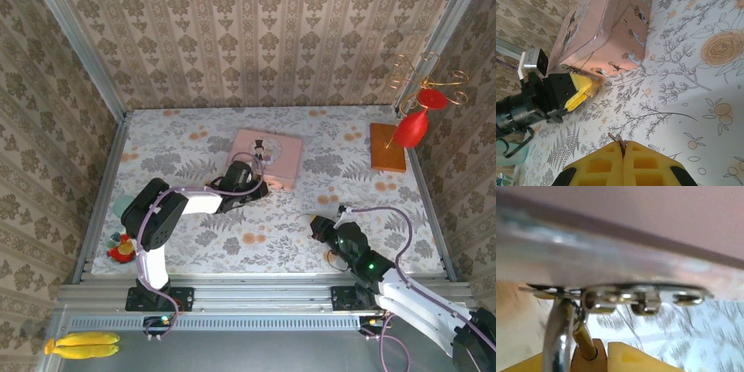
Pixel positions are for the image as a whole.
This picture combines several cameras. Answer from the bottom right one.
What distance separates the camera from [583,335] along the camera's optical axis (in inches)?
3.20

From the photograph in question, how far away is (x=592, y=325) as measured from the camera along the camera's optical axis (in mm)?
135

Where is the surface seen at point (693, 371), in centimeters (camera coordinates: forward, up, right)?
(18.8, -5.4, 4.2)

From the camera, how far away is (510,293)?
108mm

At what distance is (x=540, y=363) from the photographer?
0.259 ft

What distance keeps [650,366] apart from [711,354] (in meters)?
0.14

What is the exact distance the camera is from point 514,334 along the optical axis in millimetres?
109

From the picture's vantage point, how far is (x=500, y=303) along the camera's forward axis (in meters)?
0.10

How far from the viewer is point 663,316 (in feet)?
0.56

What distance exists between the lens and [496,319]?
104 mm

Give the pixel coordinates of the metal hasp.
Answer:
[642, 295]

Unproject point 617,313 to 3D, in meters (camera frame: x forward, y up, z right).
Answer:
(0.146, -0.016, -0.001)
